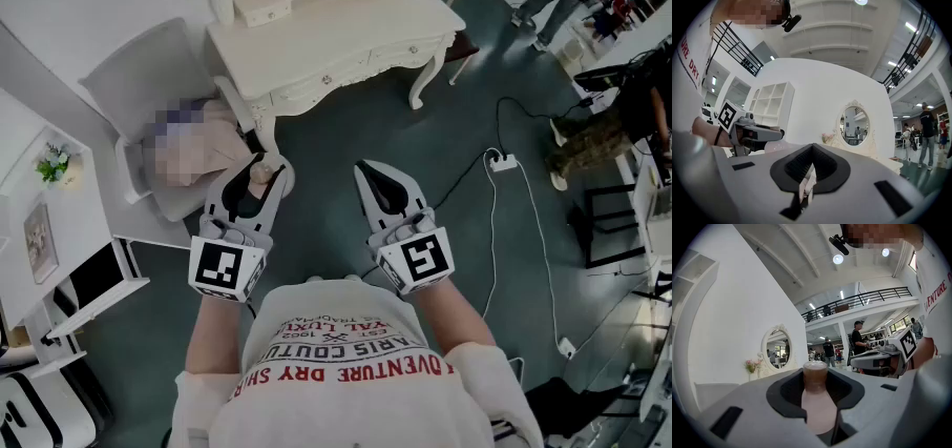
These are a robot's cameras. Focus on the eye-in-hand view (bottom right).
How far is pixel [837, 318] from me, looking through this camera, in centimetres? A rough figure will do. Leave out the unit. 318
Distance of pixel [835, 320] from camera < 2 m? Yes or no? no
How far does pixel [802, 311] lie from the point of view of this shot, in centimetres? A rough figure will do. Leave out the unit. 567
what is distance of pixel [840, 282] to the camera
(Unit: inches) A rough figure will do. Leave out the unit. 136
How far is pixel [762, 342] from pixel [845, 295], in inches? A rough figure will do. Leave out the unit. 235
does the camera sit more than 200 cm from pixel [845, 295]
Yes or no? yes
